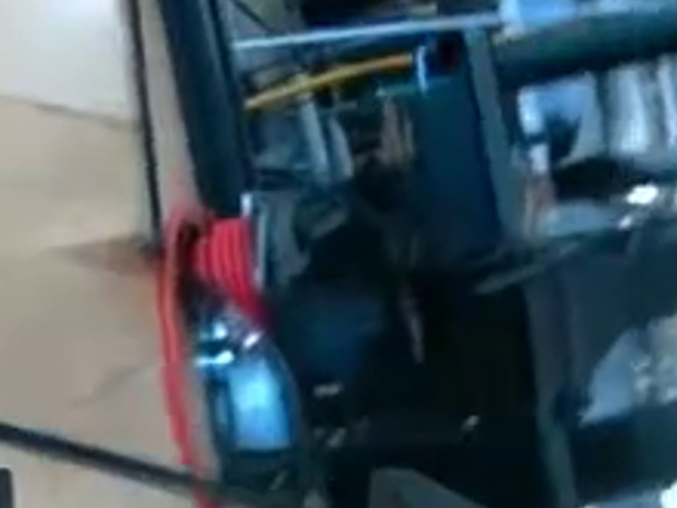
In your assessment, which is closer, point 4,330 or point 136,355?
point 4,330

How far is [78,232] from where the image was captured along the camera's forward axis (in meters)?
0.322

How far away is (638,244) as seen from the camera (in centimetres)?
50.3

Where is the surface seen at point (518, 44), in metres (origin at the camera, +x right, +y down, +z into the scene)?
(0.149, -0.181, 0.953)

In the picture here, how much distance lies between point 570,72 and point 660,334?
1.663 ft

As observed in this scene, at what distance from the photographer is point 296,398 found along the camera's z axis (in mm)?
440

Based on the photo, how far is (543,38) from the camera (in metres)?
0.957

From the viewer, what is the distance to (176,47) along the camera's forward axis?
506 millimetres

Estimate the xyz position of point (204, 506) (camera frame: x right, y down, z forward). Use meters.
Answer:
(-0.055, 0.104, 0.403)

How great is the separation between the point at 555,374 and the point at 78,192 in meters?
0.251

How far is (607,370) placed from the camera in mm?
493

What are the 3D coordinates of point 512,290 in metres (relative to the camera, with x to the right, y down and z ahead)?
(0.074, 0.018, 0.472)

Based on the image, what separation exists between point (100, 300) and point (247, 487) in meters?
0.139

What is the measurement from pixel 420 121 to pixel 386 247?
0.412m

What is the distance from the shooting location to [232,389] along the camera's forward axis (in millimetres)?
437

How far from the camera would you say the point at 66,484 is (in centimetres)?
27.2

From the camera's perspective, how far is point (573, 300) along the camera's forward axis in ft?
1.577

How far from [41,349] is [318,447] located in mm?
202

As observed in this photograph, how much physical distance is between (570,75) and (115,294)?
69.6cm
